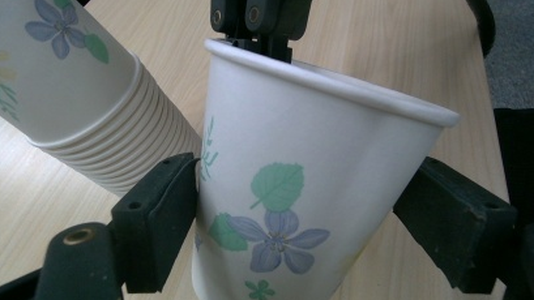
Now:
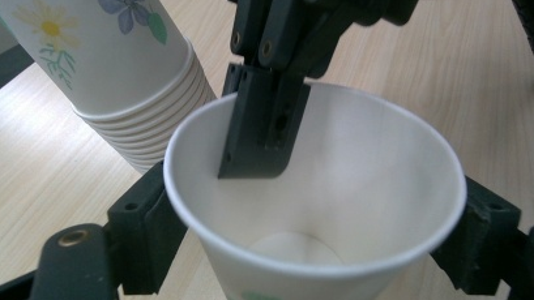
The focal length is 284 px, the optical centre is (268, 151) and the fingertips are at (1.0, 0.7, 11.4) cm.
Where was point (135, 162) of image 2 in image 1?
[102, 182]
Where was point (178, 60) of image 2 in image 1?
[125, 76]
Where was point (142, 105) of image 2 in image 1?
[96, 125]
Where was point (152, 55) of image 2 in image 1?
[95, 75]
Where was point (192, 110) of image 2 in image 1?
[148, 123]
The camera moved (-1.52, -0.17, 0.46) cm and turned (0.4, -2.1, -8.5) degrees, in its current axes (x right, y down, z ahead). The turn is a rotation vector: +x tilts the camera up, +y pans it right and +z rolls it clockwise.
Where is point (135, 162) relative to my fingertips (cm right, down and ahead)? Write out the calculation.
Match in image 1: (102, 182)
Lens distortion: small
Without the rotation = (102, 182) rotated by (-0.4, 2.1, 8.5) degrees = (113, 160)
Shift in x = 113 - 135 = -22 px
Pixels from centre = 113 - 268 = -155 px
Depth = (focal length · move right - pixels from centre · move ahead) / shift = (284 · (-1.52) - (-155) · 0.46) / (-22) = (-431.68 - (-71.3)) / (-22) = -360.38 / (-22) = 16.4 cm
Right of the camera = (x - centre x) · depth / focal length = (135 - 268) · 16.4 / 284 = -7.7 cm
Down from the camera = (y - centre y) · depth / focal length = (162 - 151) · 16.4 / 284 = 0.6 cm
From the fingertips = (right, down, depth) - fingertips = (-7.7, 0.6, 16.4) - (1.0, 0.7, 11.4) = (-8.7, -0.1, 5.0) cm
Would the fingertips close on that exact spot? no
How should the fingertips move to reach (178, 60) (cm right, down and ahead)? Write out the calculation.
Match in image 1: (125, 76)
Lens distortion: small
Without the rotation = (125, 76) rotated by (-0.4, 2.1, 8.5) degrees = (150, 60)
Shift in x = 150 - 178 = -28 px
Pixels from centre = 150 - 268 = -118 px
Depth = (focal length · move right - pixels from centre · move ahead) / shift = (284 · (-1.52) - (-118) · 0.46) / (-28) = (-431.68 - (-54.28)) / (-28) = -377.4 / (-28) = 13.5 cm
Right of the camera = (x - centre x) · depth / focal length = (178 - 268) · 13.5 / 284 = -4.3 cm
Down from the camera = (y - centre y) · depth / focal length = (60 - 151) · 13.5 / 284 = -4.3 cm
From the fingertips = (right, down, depth) - fingertips = (-4.3, -4.3, 13.5) - (1.0, 0.7, 11.4) = (-5.3, -5.0, 2.1) cm
Would the fingertips close on that exact spot? no
